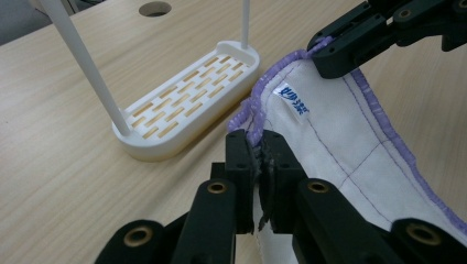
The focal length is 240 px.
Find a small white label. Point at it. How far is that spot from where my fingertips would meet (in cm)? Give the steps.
Where the fingertips would meet: pixel (253, 147), depth ≈ 11.4 cm
Small white label: pixel (284, 90), depth ≈ 13.9 cm
Ahead = object depth - fingertip depth = 13.9 - 11.4 = 2.5 cm
Right of the fingertips ≈ 2.0 cm
Down from the fingertips ≈ -3.2 cm
Total distance = sqrt(ahead^2 + right^2 + down^2) = sqrt(2.5^2 + 2.0^2 + (-3.2)^2) = 4.5 cm
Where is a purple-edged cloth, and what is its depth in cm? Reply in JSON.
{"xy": [325, 112], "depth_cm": 15.2}
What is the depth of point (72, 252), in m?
0.163
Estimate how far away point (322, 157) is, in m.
0.153
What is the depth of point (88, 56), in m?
0.134
